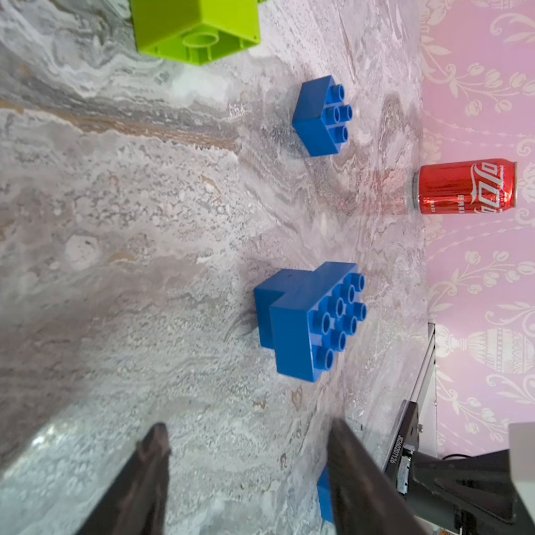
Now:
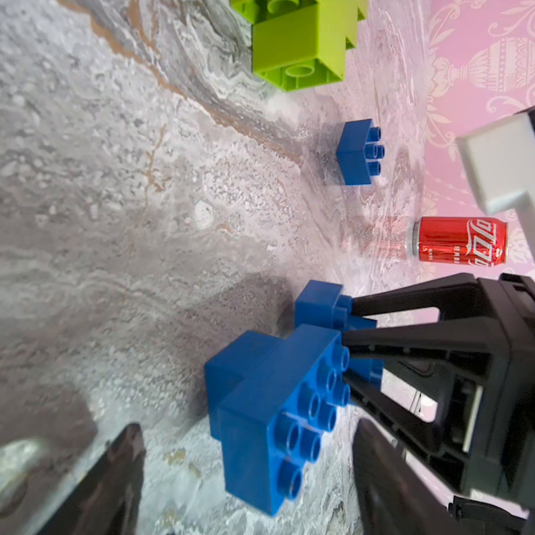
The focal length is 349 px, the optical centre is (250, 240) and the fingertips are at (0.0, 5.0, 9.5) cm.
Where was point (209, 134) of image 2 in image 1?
[73, 148]
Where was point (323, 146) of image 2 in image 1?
[271, 119]
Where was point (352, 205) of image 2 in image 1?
[324, 177]
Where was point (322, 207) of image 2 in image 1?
[278, 191]
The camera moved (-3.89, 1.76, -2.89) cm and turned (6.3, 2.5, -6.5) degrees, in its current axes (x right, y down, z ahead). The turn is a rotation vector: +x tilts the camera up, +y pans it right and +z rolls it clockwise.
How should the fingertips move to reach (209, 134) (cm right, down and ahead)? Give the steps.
In image 1: (73, 148)
Lens distortion: small
Corrected for the turn = (73, 148) rotated by (-6.3, -2.5, 6.5) degrees = (68, 166)
Parallax in x = 68 − 209 = -141 px
Pixels from centre = 68 − 250 = -182 px
Depth = (focal length × move right − pixels from centre × move ahead) / parallax = (349 × (-3.89) − (-182) × (-2.89)) / (-141) = (-1357.61 − 525.98) / (-141) = -1883.59 / (-141) = 13.4 cm
Right of the camera ≈ -1.6 cm
Down from the camera ≈ -3.8 cm
Offset = (right, down, depth) − fingertips = (-1.6, -3.8, 13.4) − (0.0, 5.0, 9.5) = (-1.6, -8.8, 3.9) cm
Between the fingers? no
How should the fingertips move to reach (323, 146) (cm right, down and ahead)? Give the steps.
In image 1: (271, 119)
Lens distortion: small
Corrected for the turn = (271, 119) rotated by (-6.3, -2.5, 6.5) degrees = (266, 163)
Parallax in x = 266 − 323 = -57 px
Pixels from centre = 266 − 250 = 16 px
Depth = (focal length × move right − pixels from centre × move ahead) / parallax = (349 × (-3.89) − 16 × (-2.89)) / (-57) = (-1357.61 − (-46.24)) / (-57) = -1311.37 / (-57) = 23.0 cm
Right of the camera ≈ 4.8 cm
Down from the camera ≈ -5.8 cm
Offset = (right, down, depth) − fingertips = (4.8, -5.8, 23.0) − (0.0, 5.0, 9.5) = (4.8, -10.8, 13.5) cm
Between the fingers? no
